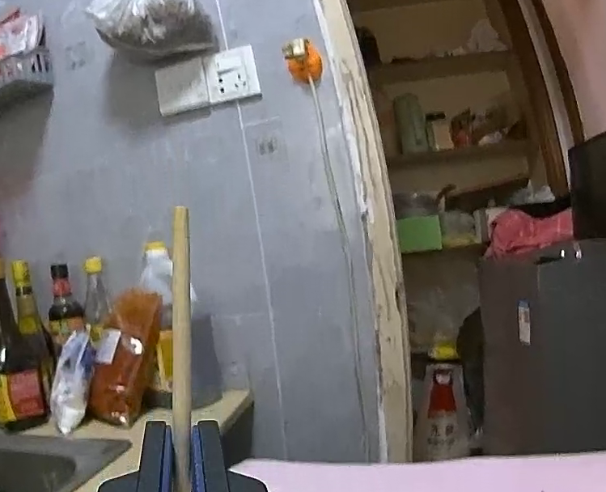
Operator: Give me the difference in range between the spot at 173,111 and the spot at 89,405, the first being farther. (Unit: millimetres) Digits only.
Robot: 131
Operator: From the camera's point of view, is the spot at 387,108 or the spot at 231,256 farther away?
Robot: spot at 387,108
Operator: Estimate the distance between the camera and the spot at 320,420. (Unit: millimetres) Digits only.
Robot: 767
Operator: Could you check which is nearer to the camera, the spot at 472,226 or the spot at 44,448?
Robot: spot at 44,448
Operator: how far apart the spot at 472,226 and the spot at 320,420
(Unit: millimetres) Digits only.
Robot: 1377
